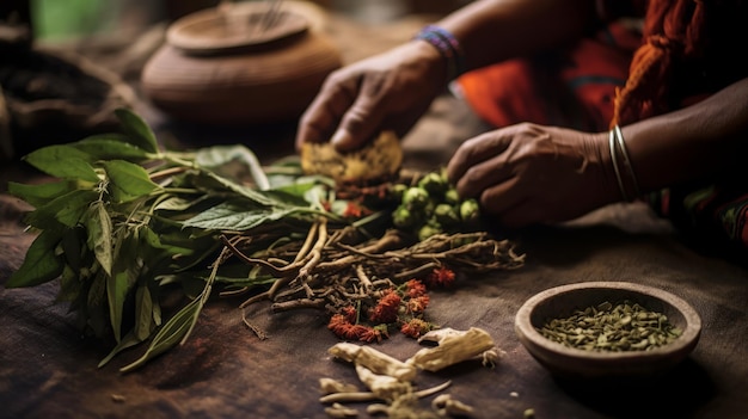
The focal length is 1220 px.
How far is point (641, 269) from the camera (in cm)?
109.9
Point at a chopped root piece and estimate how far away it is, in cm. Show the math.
Position in the image: (374, 361)
Edge pixels: (332, 346), (415, 375)
Size in the image = sqrt((415 - 332)**2 + (375 - 346)**2) = 88 px
Real size ~ 6.7 cm
Distance from the camera = focal length * real size / size in the image = 1220 * 6.7 / 88 = 92.9 cm
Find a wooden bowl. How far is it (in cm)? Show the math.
Position in the image: (604, 358)
Edge pixels: (515, 327), (699, 332)
Size in the image = sqrt((699 - 515)**2 + (332 - 327)**2) = 184 px
Real size ~ 13.6 cm
Distance from the camera = focal length * real size / size in the image = 1220 * 13.6 / 184 = 90.2 cm
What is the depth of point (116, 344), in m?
0.999
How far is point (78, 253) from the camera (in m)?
1.002
